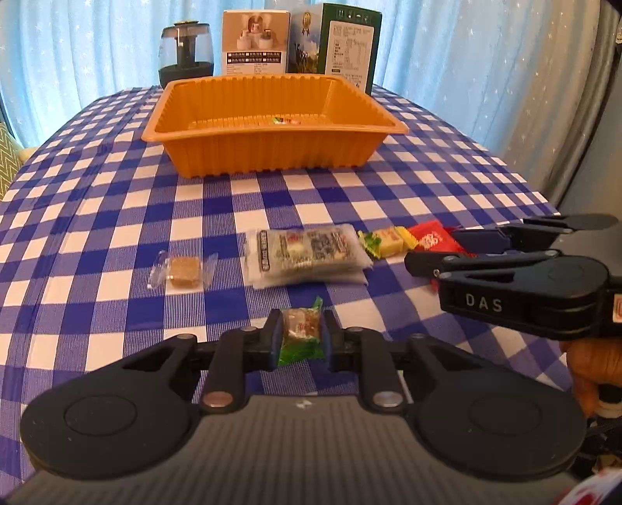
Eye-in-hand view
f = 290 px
what depth is the spot at 78,324 at
Tell me briefly. Answer: Depth: 15 cm.
Does the camera see the spot at 231,171 from a shorter distance than the spot at 390,103? Answer: Yes
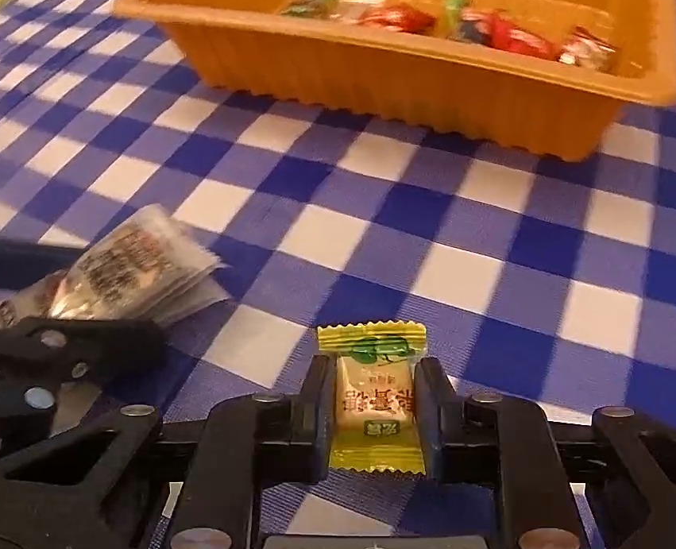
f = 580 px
what depth is the spot at 564,78 at
Tell me briefly. Answer: Depth: 19 cm.
Does the camera see the spot at 286,267 from a shorter distance than the spot at 45,338? Answer: No
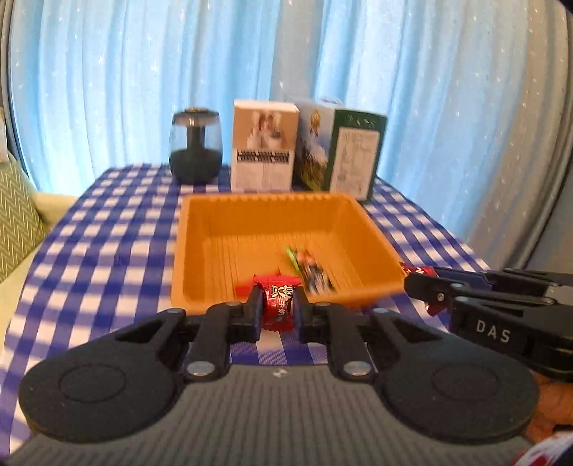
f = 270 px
what depth is the spot at 167,186 at
Tell me briefly. Answer: Depth: 57 cm.
Does the camera see the spot at 213,69 from a shorter distance than the spot at 178,148? Answer: No
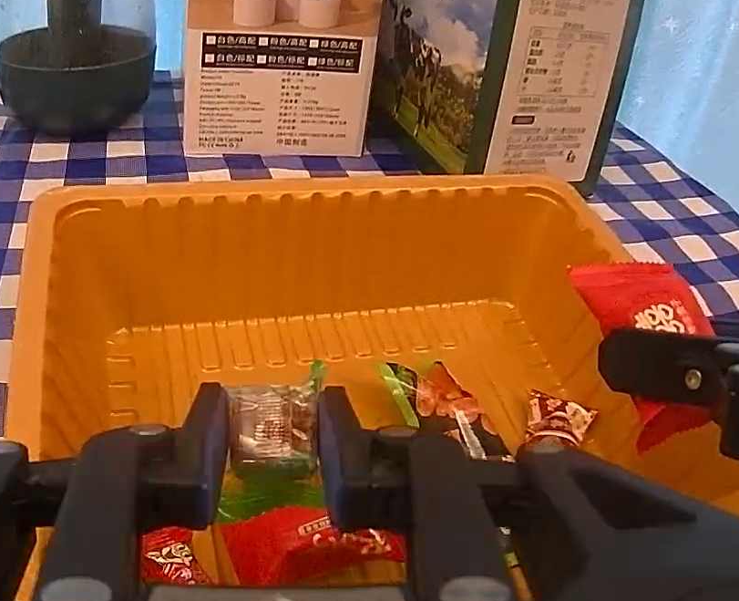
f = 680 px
what depth is the spot at 77,316 at
Tell me briefly. Answer: Depth: 26 cm.
Does the camera see the spot at 189,305 from a shorter distance than the spot at 662,332? Answer: No
